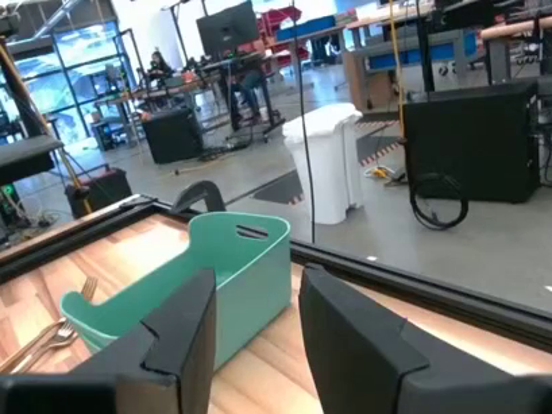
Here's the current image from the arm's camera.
**Depth to the spot at 38,62, please.**
4.59 meters.

**I'm trying to figure out if the spot at 382,385 or the spot at 383,153 is closer to the camera. Which?**
The spot at 382,385.

**farther from camera: the spot at 498,123 than the spot at 244,20? Reply YES or NO.**
NO.

**Quick check: how far is the spot at 244,20 from the spot at 301,356?**
4.41 meters.

**I'd like the distance from the camera to the spot at 301,356.**
0.36 meters.

**Camera-to-spot at 305,2 range?**
4.97 meters.

